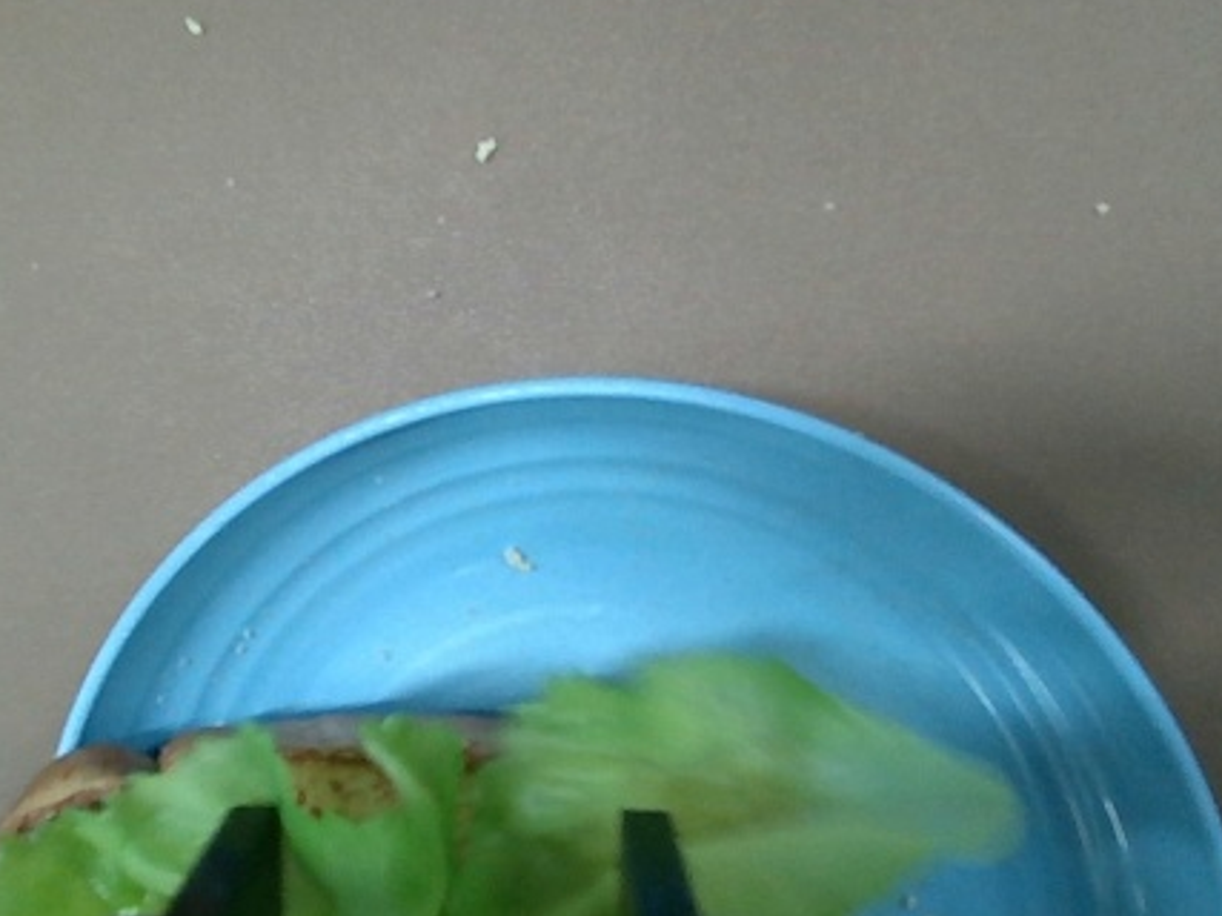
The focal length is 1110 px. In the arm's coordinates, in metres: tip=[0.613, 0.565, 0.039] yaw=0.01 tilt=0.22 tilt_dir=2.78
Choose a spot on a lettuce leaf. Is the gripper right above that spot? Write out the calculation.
Lettuce leaf: pixel (467, 877)
Spot straight below the gripper: (455, 872)
Gap right in the picture ≈ 0.004 m
Gap up in the picture ≈ 0.003 m
Picture right, in the arm's axes = (cos(yaw), sin(yaw)) = (cos(0.01), sin(0.01)) = (1.000, 0.010)
Picture up, in the arm's axes = (-sin(yaw), cos(yaw)) = (-0.010, 1.000)
Move = gap right × picture right + gap up × picture up = 0.004 × (1.000, 0.010) + 0.003 × (-0.010, 1.000) = (0.004, 0.003) m
Goal = tip + move = (0.613, 0.565) + (0.004, 0.003) = (0.617, 0.568) m
Distance to move = √(0.004² + 0.003²) = 0.005 m
Lined up (within 0.02 m)? 0.005 < 0.02, so yes
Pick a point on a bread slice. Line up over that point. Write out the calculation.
Bread slice: pixel (307, 774)
Spot straight below the gripper: (455, 872)
Gap right in the picture ≈ -0.018 m
Gap up in the picture ≈ 0.018 m
Picture right, in the arm's axes = (cos(yaw), sin(yaw)) = (cos(0.01), sin(0.01)) = (1.000, 0.010)
Picture up, in the arm's axes = (-sin(yaw), cos(yaw)) = (-0.010, 1.000)
Move = gap right × picture right + gap up × picture up = -0.018 × (1.000, 0.010) + 0.018 × (-0.010, 1.000) = (-0.018, 0.018) m
Goal = tip + move = (0.613, 0.565) + (-0.018, 0.018) = (0.595, 0.583) m
Distance to move = √((-0.018)² + 0.018²) = 0.025 m
Lined up to begin with (within 0.02 m)? 0.025 ≥ 0.02, so no
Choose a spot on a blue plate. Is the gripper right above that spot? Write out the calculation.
Blue plate: pixel (751, 553)
Spot straight below the gripper: (455, 872)
Gap right in the picture ≈ 0.043 m
Gap up in the picture ≈ 0.045 m
Picture right, in the arm's axes = (cos(yaw), sin(yaw)) = (cos(0.01), sin(0.01)) = (1.000, 0.010)
Picture up, in the arm's axes = (-sin(yaw), cos(yaw)) = (-0.010, 1.000)
Move = gap right × picture right + gap up × picture up = 0.043 × (1.000, 0.010) + 0.045 × (-0.010, 1.000) = (0.043, 0.045) m
Goal = tip + move = (0.613, 0.565) + (0.043, 0.045) = (0.656, 0.610) m
Distance to move = √(0.043² + 0.045²) = 0.062 m
Lined up (within 0.02 m)? 0.062 ≥ 0.02, so no
